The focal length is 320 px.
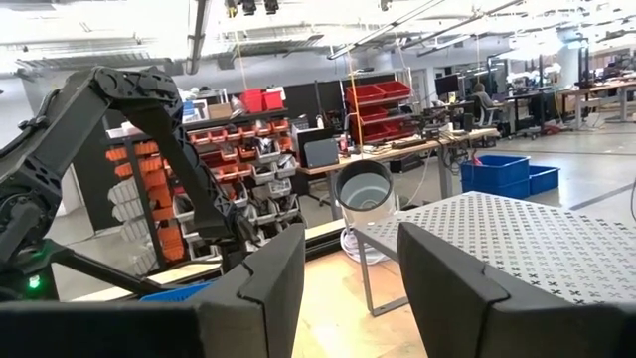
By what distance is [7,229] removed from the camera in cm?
25.6

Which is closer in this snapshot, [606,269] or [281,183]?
[606,269]

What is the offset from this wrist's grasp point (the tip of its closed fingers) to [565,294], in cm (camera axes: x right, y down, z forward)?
(17.0, 6.5, 12.4)

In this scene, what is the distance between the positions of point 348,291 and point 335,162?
72.33 inches

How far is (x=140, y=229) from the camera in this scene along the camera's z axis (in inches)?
96.69

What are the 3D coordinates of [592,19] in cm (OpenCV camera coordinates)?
(423.8, -249.2, 493.5)

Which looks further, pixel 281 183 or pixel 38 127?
pixel 281 183

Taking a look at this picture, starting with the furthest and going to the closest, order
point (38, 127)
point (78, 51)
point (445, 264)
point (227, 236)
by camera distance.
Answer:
1. point (78, 51)
2. point (227, 236)
3. point (38, 127)
4. point (445, 264)

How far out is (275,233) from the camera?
7.792 ft

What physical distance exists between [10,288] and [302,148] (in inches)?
80.76

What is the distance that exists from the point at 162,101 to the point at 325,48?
495.5cm

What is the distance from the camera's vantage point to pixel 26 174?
27.7cm

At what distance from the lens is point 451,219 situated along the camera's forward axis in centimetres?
41.4

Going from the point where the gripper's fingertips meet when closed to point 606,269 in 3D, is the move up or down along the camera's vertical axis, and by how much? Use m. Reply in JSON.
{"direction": "down", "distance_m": 0.053}

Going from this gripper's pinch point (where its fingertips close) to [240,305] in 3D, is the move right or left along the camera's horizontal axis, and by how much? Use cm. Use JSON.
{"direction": "left", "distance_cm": 2.4}

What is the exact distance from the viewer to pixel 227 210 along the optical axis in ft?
1.925

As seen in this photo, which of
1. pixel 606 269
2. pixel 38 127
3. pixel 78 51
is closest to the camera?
pixel 606 269

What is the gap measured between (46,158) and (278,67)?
16.056ft

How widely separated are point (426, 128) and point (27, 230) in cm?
296.4

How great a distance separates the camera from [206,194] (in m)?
0.550

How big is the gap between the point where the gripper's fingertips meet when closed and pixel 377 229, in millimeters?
327

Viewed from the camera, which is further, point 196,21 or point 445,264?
point 196,21

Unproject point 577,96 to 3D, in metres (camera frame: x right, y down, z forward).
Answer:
(4.126, -1.329, 5.071)

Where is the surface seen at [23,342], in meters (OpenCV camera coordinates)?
(-0.033, 0.018, 0.036)

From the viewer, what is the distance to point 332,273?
614 millimetres

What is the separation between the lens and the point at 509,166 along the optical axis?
2.865 m

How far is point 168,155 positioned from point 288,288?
0.493 meters
